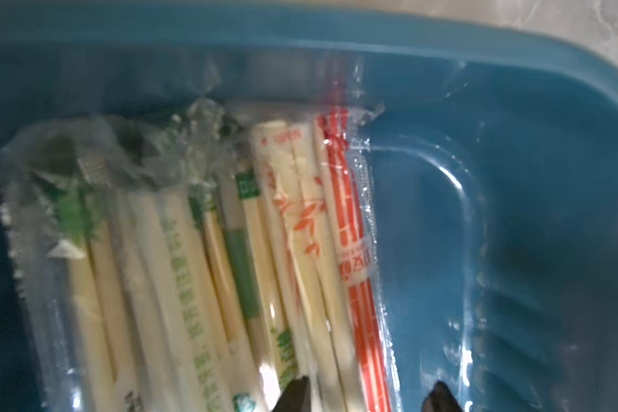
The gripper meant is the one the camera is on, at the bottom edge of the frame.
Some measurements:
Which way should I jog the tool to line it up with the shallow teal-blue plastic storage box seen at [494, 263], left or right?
right

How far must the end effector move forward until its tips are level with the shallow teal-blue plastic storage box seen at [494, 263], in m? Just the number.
0.04

